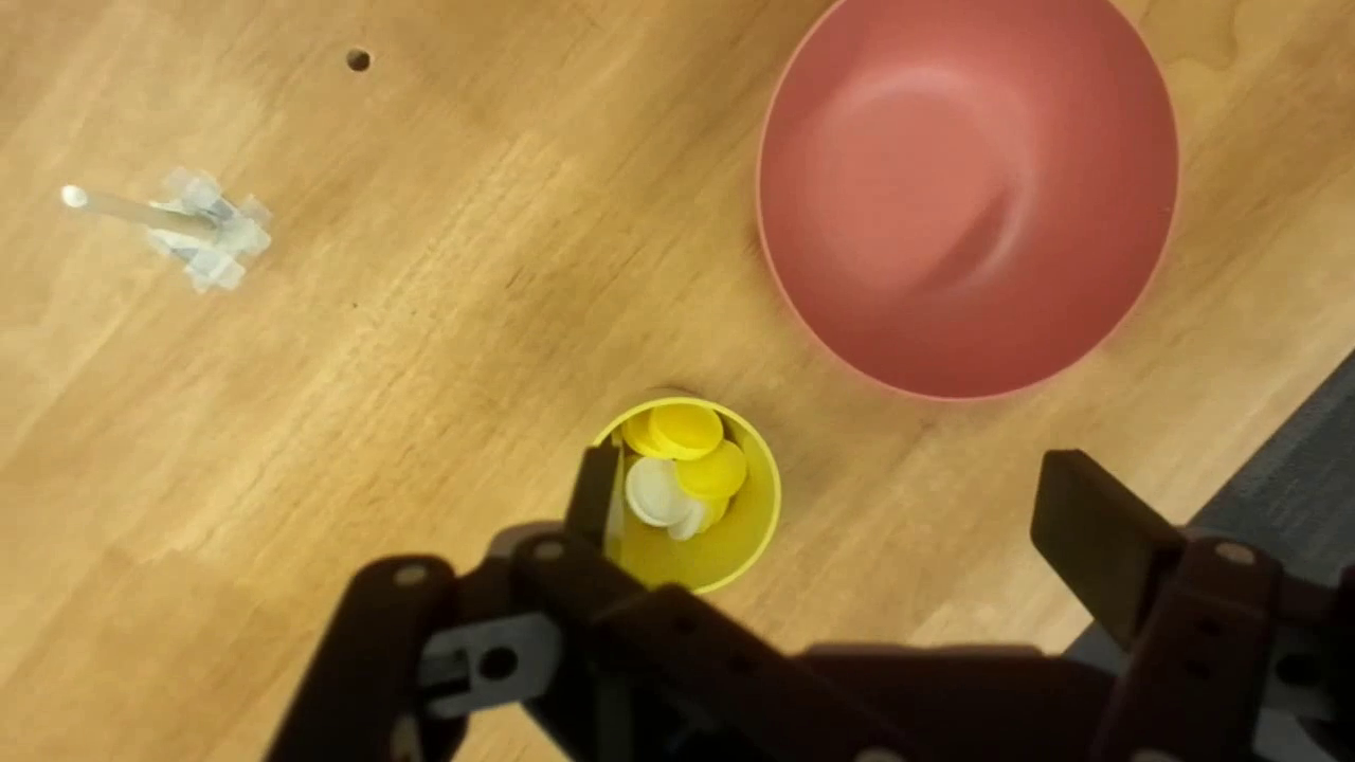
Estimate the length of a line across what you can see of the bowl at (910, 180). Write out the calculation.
Real span ≈ 16.6 cm
Edges: (757, 200), (1175, 200)
Span in pixels = 1175 - 757 = 418 px
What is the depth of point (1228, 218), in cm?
37.9
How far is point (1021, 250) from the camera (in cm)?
36.6
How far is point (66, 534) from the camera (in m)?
0.353
